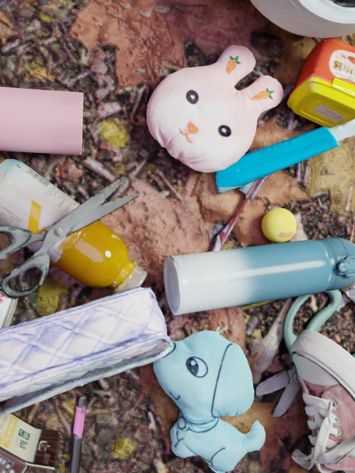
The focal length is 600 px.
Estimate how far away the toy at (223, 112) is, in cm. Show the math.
Endpoints: (253, 54), (162, 147)
Actual span ≈ 14.6 cm
Span in the image = √((253 - 162)² + (147 - 54)²) = 130 px
Depth = focal length · actual span / span in the image = 600 · 14.6 / 130 = 67.4 cm
